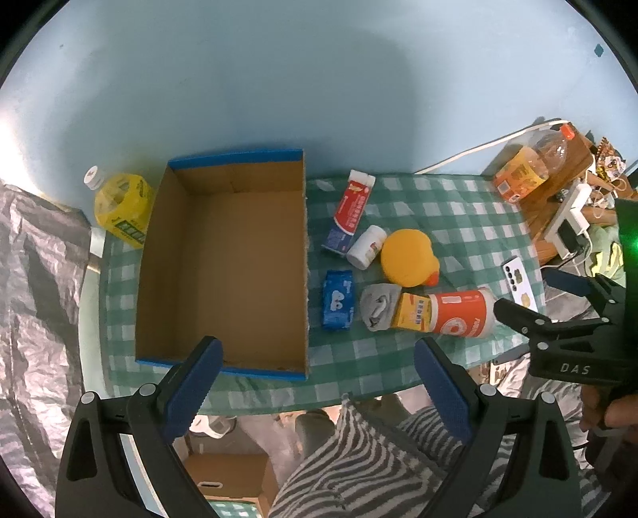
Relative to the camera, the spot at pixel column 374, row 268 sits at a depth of 15.0 in.
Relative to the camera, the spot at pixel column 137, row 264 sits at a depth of 14.0 in.
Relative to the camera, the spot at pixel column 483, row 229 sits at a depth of 15.9 in.
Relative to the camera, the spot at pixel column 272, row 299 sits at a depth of 13.8 in.
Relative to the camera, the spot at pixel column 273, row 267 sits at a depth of 14.4 in.
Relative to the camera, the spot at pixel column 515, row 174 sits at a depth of 14.4 in.
